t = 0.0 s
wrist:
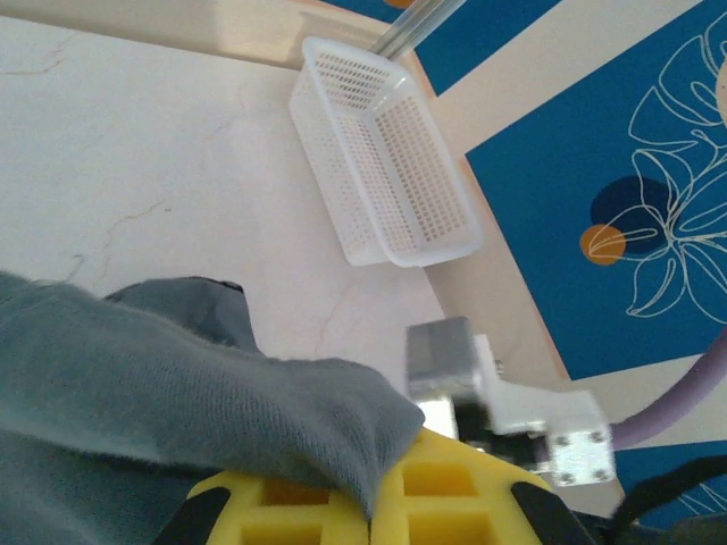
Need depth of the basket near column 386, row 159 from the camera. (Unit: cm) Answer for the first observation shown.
Approx. 80.1cm
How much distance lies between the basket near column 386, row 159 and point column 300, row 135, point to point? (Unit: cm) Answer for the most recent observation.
Approx. 19.3cm
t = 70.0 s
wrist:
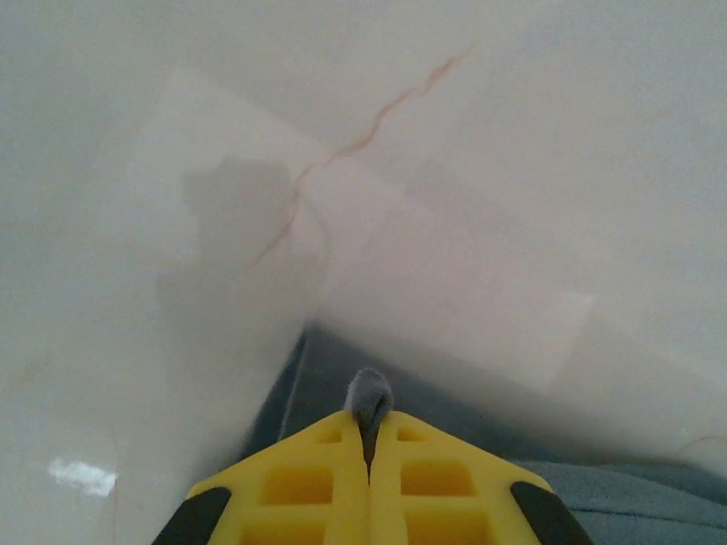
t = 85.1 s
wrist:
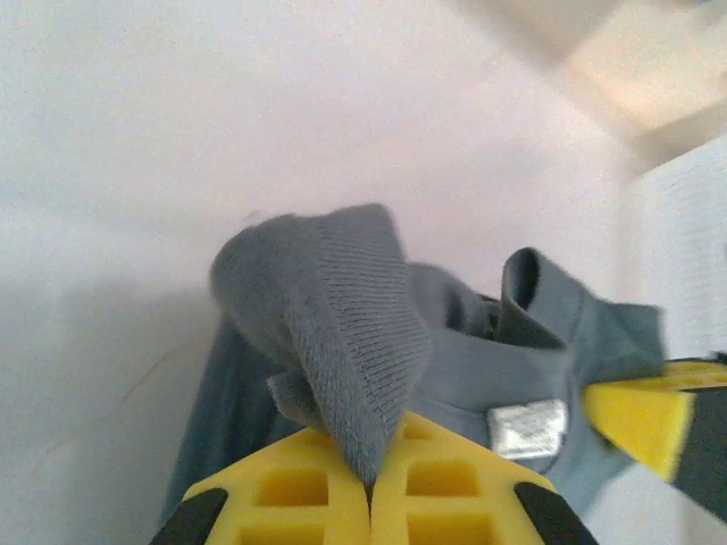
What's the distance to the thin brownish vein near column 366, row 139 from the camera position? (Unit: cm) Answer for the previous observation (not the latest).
Approx. 14.7cm
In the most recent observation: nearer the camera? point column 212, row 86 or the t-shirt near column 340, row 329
The t-shirt near column 340, row 329
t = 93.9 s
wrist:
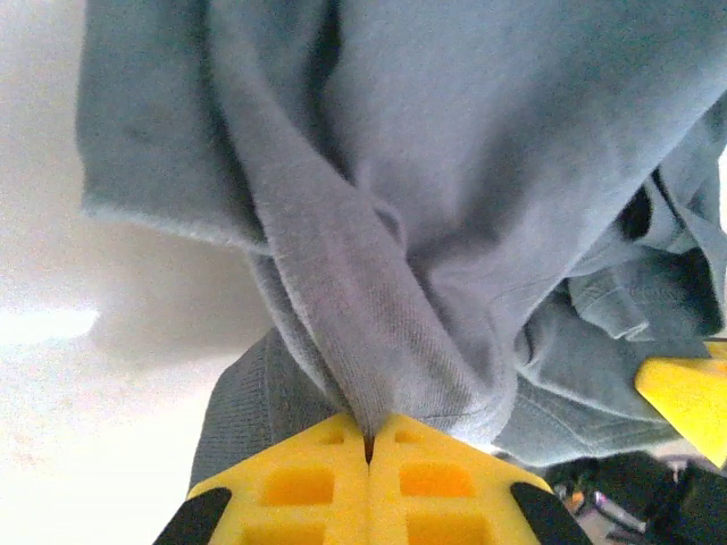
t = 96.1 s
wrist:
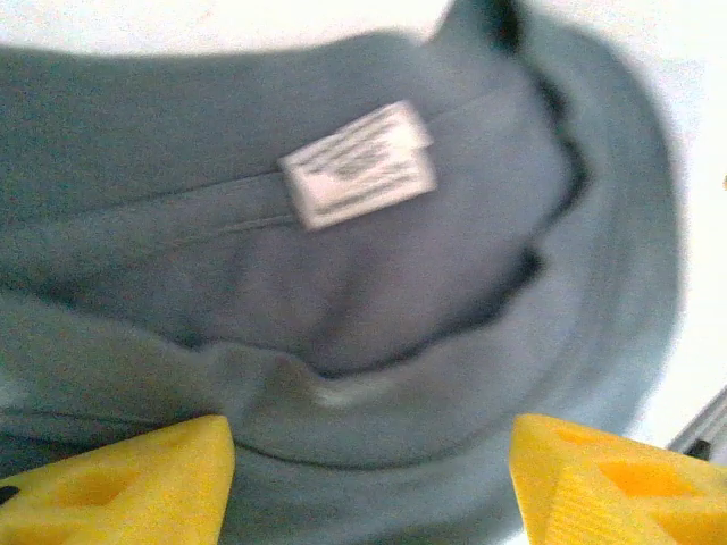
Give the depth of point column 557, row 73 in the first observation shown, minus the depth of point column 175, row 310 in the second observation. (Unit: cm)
50.7cm
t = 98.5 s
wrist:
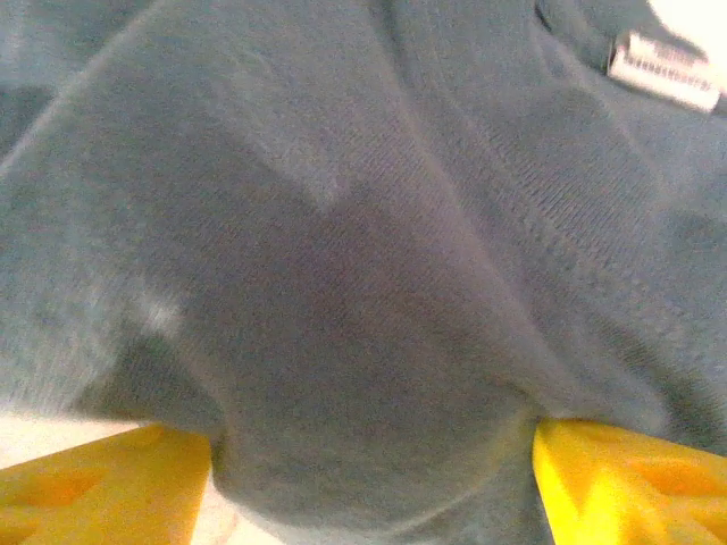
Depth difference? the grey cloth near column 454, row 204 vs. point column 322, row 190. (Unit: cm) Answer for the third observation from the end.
Approx. 3.0cm
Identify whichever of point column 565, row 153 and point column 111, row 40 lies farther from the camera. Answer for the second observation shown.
Point column 565, row 153
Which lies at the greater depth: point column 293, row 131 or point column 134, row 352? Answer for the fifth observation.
Point column 293, row 131
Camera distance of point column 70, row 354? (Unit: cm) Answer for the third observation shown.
Approx. 18.0cm
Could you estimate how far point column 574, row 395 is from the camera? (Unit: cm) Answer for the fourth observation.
Approx. 17.6cm
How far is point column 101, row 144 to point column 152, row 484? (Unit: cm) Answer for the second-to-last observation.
Approx. 6.8cm
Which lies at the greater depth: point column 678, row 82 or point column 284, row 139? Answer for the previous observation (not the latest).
Point column 678, row 82
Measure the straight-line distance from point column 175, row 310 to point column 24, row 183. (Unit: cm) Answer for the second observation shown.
Approx. 5.4cm
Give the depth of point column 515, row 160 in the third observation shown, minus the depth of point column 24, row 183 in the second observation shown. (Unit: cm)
28.0cm
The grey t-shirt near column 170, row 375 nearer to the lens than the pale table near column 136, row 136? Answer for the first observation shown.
Yes
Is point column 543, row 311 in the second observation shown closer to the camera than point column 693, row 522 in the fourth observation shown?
Yes
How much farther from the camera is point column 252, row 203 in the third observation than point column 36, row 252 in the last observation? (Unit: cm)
15.5cm
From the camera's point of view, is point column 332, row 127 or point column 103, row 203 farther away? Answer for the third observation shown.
Point column 332, row 127
